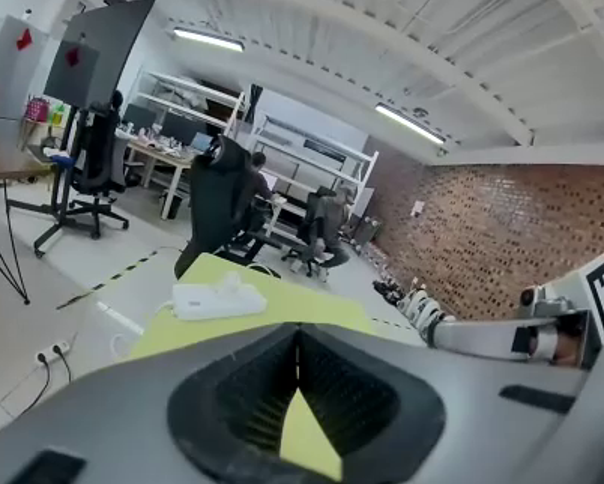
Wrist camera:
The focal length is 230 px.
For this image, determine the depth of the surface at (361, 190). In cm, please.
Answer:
360.7 centimetres or so.
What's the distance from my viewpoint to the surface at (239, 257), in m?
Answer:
The camera is 1.436 metres from the surface at (239, 257).
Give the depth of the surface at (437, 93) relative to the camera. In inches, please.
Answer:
Looks like 89.2 inches.
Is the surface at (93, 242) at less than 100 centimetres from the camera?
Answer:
no
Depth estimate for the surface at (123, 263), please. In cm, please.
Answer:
I'd estimate 146.4 centimetres.
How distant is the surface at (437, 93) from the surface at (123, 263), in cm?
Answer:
Just about 376.3 centimetres.
